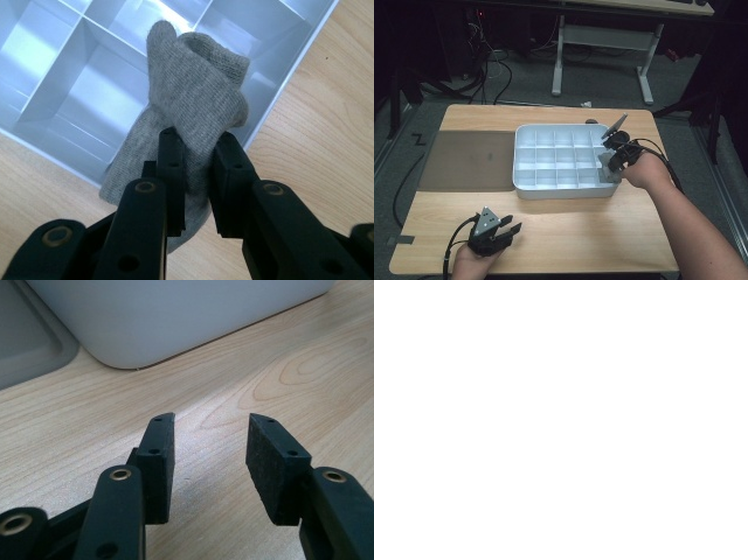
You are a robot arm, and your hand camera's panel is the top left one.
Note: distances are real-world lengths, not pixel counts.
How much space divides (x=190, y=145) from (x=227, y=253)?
18.1cm

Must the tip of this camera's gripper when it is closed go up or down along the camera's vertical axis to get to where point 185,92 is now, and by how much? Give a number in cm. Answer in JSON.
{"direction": "up", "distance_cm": 2.4}

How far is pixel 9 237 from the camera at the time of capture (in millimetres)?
203

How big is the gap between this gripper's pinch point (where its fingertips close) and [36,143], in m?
0.091

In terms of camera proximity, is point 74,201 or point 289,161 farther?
point 289,161

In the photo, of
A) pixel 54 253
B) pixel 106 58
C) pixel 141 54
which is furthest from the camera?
pixel 106 58

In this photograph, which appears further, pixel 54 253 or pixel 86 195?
pixel 86 195

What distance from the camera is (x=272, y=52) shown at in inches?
7.90

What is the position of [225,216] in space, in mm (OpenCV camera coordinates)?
(12, 24, 79)

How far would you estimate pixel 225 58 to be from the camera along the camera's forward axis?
9.5cm

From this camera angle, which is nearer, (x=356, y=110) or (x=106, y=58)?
(x=106, y=58)

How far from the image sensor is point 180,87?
9.2 cm

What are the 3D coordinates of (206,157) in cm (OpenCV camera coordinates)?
(0.7, 0.6, 9.1)

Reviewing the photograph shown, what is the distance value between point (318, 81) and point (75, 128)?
0.221 meters

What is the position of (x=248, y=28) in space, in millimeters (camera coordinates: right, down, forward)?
(52, -95, 218)

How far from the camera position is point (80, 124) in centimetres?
20.4

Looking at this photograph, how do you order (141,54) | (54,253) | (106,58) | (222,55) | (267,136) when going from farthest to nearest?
(267,136), (106,58), (141,54), (222,55), (54,253)

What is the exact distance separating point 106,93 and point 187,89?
134 mm

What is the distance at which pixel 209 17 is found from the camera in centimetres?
21.4

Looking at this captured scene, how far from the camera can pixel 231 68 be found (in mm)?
96

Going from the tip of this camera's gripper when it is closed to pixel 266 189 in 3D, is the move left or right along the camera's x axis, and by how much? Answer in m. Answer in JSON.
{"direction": "right", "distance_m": 0.019}

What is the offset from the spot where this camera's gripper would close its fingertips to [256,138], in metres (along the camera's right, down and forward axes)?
(0.060, -0.008, 0.121)

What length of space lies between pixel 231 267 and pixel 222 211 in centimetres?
18.7

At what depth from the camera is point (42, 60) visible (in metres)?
0.195

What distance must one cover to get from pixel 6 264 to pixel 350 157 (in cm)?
32.4

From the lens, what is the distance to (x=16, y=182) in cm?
20.1

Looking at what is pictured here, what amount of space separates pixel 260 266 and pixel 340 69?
238 mm
